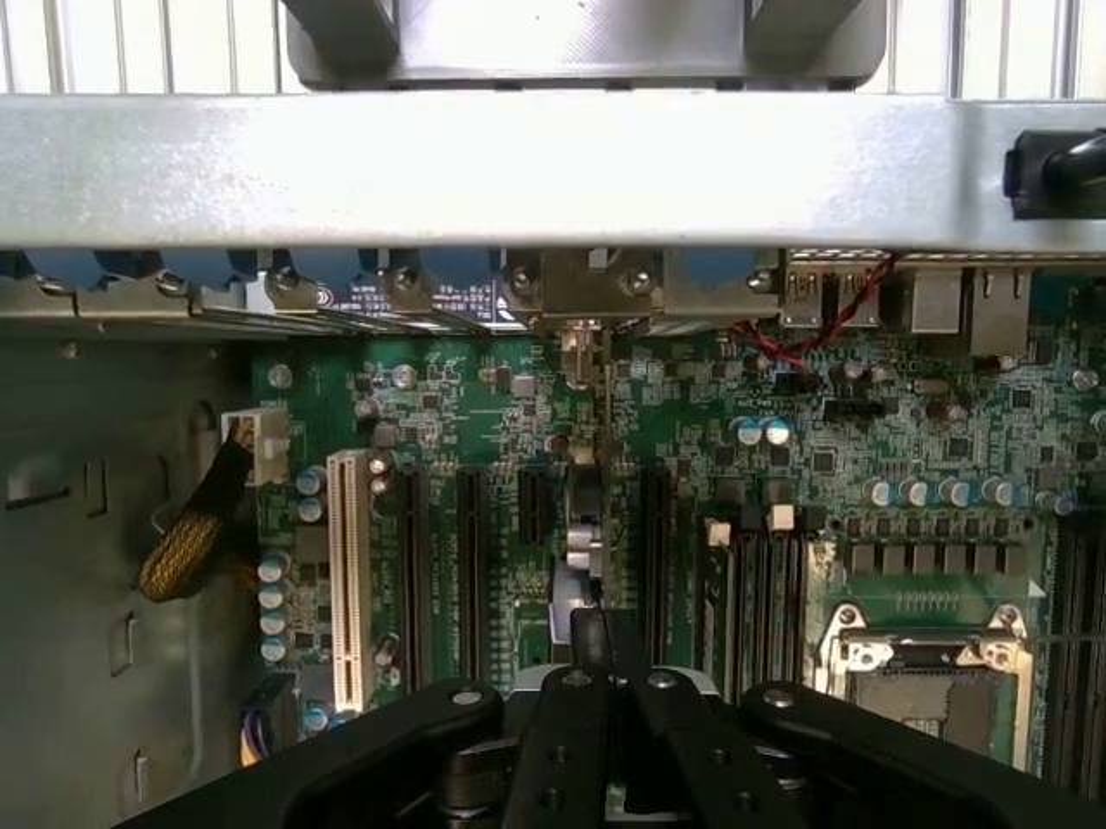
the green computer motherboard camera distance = 22.9 centimeters.
